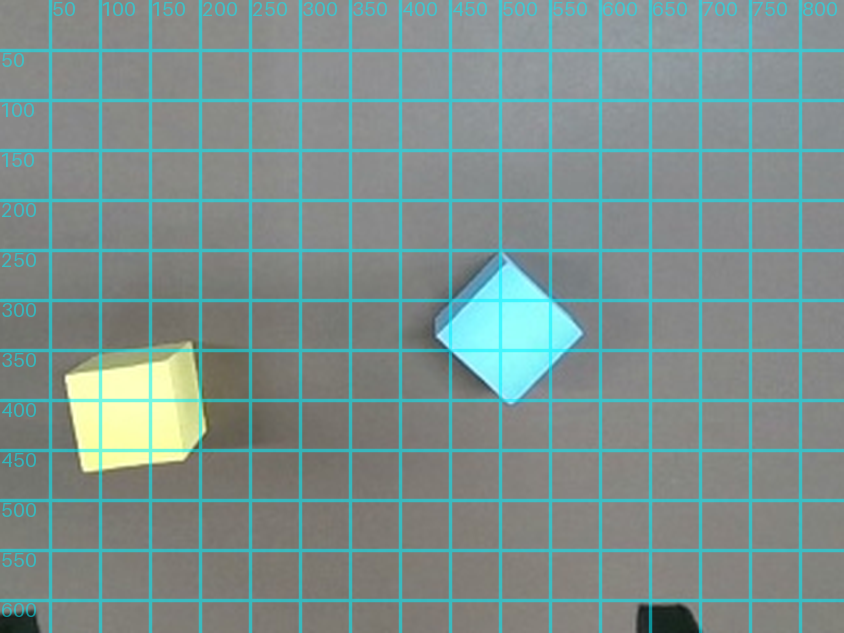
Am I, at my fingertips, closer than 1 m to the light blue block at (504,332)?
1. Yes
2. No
1
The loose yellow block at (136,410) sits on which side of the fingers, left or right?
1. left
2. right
1
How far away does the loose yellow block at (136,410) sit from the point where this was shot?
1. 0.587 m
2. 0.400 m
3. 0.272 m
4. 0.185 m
1
